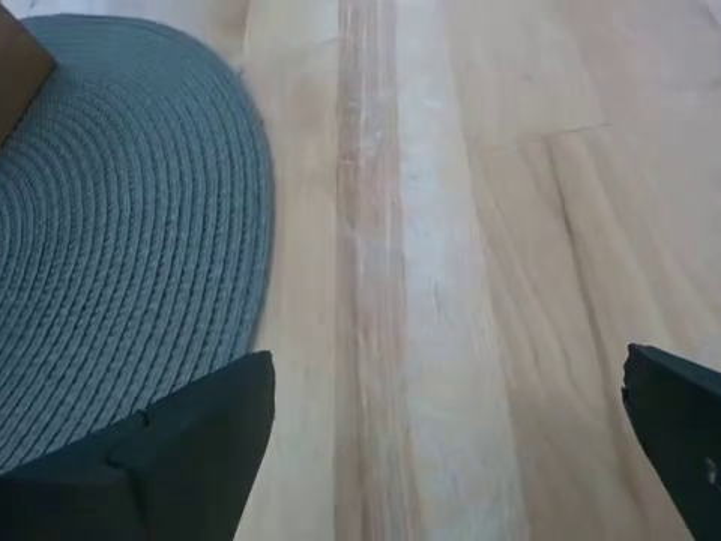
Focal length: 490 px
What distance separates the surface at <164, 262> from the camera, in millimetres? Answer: The depth is 177 millimetres.
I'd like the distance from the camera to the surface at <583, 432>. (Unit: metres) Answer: Depth: 0.111 metres.
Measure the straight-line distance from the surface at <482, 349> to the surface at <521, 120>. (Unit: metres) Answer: They're about 0.083 metres apart.
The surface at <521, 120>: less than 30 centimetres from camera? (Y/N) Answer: Y
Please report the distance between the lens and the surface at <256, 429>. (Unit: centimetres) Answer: 9.6 centimetres.
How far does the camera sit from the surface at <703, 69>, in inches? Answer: Depth: 5.9 inches.
